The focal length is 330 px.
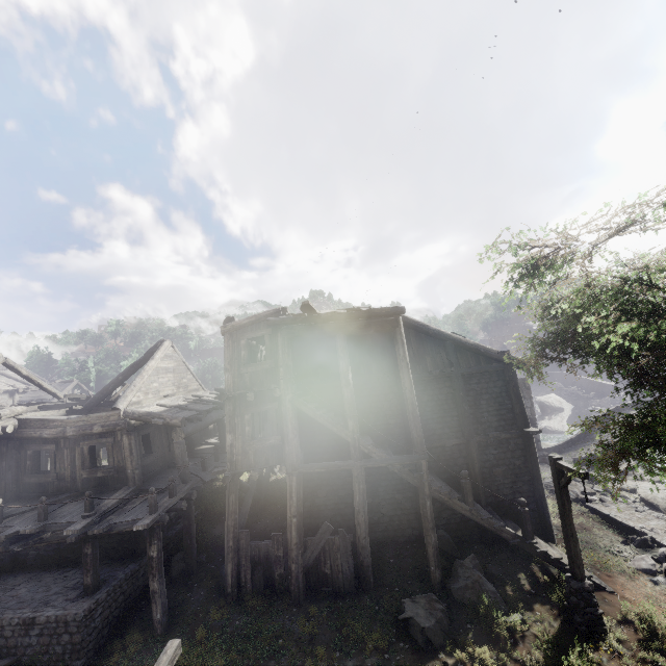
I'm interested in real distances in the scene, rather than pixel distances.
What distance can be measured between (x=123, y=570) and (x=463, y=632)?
37.3ft

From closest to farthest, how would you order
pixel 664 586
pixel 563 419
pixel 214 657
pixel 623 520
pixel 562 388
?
pixel 214 657 < pixel 664 586 < pixel 623 520 < pixel 563 419 < pixel 562 388

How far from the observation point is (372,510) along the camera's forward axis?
13812 millimetres

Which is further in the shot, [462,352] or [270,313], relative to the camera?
[462,352]

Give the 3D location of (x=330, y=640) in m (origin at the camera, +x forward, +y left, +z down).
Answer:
(9.77, 0.08, 9.03)

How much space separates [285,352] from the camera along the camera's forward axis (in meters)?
12.6

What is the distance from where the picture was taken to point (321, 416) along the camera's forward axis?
1234 centimetres

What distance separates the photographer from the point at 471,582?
10.9 metres

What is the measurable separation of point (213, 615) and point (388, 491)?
737 cm

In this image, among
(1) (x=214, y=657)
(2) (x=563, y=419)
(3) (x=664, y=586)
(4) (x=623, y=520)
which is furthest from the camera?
(2) (x=563, y=419)

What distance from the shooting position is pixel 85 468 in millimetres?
13203

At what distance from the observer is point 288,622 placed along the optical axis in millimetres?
10438

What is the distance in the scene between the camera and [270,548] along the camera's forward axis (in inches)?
462

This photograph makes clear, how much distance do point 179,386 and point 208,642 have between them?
39.1 feet

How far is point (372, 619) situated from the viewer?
1026cm

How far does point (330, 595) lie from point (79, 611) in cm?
749

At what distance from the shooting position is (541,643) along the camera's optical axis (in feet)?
30.7

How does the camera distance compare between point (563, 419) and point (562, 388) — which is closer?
point (563, 419)

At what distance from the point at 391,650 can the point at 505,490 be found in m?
7.59

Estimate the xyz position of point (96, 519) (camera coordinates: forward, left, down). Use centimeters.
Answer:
(1088, 774, 610)

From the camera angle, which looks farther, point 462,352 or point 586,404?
point 586,404

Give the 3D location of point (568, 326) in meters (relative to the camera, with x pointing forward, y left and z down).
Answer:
(9.48, -6.71, -0.19)

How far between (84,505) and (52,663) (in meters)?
4.02
